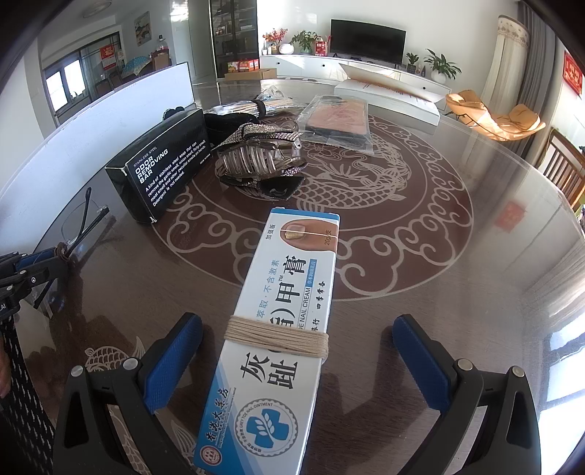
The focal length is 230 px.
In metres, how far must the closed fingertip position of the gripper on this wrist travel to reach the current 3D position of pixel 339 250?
0.048

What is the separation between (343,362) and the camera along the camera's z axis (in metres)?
0.103

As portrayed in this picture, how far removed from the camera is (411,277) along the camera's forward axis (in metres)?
0.132

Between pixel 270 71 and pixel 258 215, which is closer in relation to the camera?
pixel 258 215

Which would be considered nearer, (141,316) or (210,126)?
(141,316)

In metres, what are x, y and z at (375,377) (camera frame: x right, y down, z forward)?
(0.041, 0.065, 0.097)

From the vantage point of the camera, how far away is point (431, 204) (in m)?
0.174

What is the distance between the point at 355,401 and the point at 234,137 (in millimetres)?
188

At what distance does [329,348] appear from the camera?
0.108m

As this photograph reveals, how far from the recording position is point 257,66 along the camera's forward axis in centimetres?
224.4

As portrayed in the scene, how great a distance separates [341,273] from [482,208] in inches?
7.35

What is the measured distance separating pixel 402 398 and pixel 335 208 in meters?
0.137

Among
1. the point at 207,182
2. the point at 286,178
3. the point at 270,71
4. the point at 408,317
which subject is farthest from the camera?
the point at 270,71

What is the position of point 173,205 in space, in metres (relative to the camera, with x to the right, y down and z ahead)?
(-0.106, -0.039, 0.172)

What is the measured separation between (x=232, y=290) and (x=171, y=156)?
0.406 feet

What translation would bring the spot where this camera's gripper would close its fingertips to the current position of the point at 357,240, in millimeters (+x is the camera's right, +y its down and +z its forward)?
(41, -44, 20)

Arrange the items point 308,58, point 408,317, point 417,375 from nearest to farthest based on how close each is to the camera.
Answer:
1. point 417,375
2. point 408,317
3. point 308,58

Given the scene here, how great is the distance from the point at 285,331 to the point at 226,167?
5.53 inches

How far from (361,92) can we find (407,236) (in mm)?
337

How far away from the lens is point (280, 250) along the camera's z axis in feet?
0.375

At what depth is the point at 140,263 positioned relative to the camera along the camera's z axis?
13.8 centimetres

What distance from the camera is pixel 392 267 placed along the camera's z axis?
0.136 metres

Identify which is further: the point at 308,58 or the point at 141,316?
the point at 308,58

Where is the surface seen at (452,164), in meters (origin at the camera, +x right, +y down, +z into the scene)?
(0.202, -0.112, 0.224)

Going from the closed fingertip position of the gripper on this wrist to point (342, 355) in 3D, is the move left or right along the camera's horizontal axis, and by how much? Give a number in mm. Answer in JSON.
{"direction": "right", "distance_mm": 23}

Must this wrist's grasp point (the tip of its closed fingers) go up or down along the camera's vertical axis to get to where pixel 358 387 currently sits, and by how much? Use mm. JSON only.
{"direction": "down", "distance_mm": 32}

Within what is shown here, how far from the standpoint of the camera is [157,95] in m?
0.277
